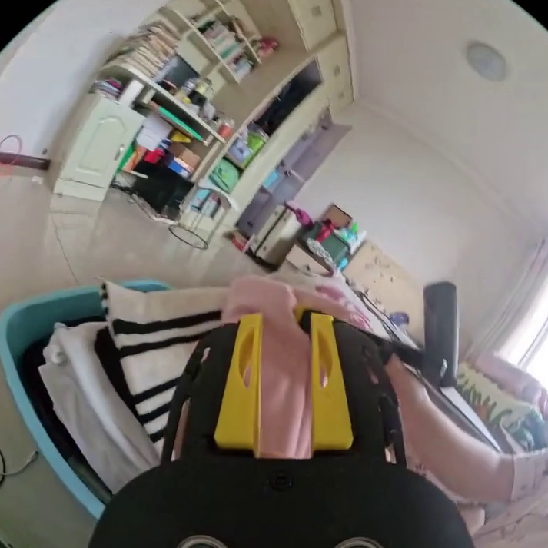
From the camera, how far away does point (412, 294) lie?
2131 millimetres

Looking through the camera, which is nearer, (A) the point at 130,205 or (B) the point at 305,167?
(A) the point at 130,205

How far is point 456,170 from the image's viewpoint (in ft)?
6.636

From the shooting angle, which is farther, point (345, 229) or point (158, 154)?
point (345, 229)

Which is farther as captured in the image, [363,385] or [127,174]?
[127,174]

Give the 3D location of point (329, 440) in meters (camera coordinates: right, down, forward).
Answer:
(0.017, 0.051, 0.052)

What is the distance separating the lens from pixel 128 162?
4.092 ft

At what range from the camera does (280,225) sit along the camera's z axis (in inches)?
87.39

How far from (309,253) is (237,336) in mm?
1964

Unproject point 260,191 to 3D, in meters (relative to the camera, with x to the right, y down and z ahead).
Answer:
(-0.184, -1.052, 2.686)

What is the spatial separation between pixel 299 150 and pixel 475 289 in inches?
109.72

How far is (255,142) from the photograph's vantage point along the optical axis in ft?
6.137

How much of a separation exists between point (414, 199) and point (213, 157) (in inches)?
87.20

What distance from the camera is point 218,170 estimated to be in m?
1.766

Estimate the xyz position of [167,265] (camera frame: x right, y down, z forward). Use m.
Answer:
(-0.616, -0.065, 1.185)

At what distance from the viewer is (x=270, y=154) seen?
205.6 cm

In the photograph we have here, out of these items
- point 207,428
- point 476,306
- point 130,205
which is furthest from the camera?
point 476,306

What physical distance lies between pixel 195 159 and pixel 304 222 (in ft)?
3.924

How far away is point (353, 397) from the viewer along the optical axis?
6.6cm

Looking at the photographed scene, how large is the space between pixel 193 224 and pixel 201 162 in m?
0.562

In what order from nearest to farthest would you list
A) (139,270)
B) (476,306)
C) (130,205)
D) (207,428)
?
(207,428) → (139,270) → (130,205) → (476,306)

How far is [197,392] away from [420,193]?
2950 millimetres

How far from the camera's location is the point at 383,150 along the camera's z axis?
2.315 metres
